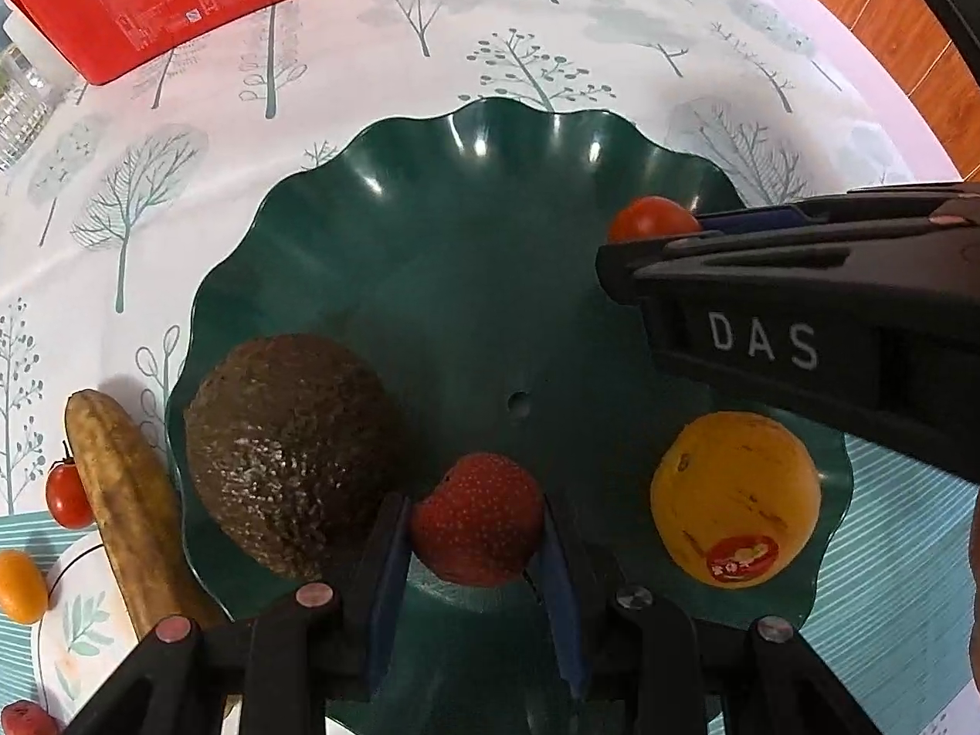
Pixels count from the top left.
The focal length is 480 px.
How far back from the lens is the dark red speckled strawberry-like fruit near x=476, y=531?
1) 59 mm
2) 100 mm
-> 2
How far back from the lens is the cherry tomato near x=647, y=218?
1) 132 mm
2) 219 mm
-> 1
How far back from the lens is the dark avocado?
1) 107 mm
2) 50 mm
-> 1
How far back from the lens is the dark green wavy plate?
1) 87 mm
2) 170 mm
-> 2
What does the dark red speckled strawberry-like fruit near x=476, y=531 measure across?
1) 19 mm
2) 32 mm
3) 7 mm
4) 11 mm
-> 2
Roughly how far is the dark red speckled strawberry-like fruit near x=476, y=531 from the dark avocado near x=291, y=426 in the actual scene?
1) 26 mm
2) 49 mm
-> 2
